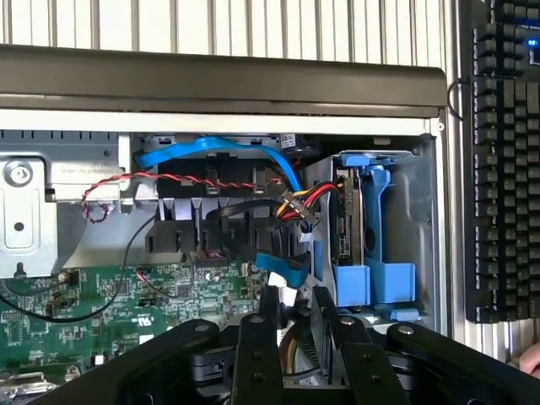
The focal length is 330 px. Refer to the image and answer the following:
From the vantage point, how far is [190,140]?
191mm

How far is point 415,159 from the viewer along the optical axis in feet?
0.779

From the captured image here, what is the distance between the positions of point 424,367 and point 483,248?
346 millimetres

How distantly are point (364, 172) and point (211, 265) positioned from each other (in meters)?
0.173

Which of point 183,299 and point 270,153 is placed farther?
point 183,299

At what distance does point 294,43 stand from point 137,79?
0.245m

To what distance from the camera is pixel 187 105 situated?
0.606ft

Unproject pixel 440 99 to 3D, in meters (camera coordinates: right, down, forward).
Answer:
(0.108, -0.068, 0.209)

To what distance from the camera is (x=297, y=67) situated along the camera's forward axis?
0.196 m

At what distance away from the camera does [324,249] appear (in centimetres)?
23.4

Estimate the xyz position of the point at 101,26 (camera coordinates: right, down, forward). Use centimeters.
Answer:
(-17.3, -18.4, 33.7)

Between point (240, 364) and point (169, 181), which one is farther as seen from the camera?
point (169, 181)

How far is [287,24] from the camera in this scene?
1.216 ft

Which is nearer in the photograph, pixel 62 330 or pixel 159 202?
pixel 159 202

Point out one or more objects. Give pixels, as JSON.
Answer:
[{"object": "disk", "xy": [365, 245]}]

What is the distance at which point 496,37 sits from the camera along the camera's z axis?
37.4 cm

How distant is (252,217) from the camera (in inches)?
10.42

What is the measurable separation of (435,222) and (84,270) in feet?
1.001
